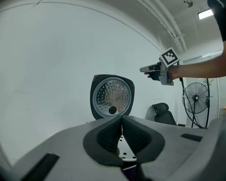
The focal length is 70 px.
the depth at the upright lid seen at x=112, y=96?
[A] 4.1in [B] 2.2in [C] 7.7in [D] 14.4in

[D]

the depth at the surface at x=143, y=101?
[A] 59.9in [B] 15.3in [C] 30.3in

[C]

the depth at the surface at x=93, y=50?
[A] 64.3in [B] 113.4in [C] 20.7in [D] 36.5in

[C]

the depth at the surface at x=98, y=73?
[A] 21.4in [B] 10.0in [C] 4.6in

[A]

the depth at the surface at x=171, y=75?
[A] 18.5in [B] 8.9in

[B]

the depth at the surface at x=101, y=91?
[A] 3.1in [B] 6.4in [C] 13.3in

[C]

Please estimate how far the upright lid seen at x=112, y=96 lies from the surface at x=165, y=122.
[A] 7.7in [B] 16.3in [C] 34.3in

[C]

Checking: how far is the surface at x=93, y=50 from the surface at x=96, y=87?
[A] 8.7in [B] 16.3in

[B]

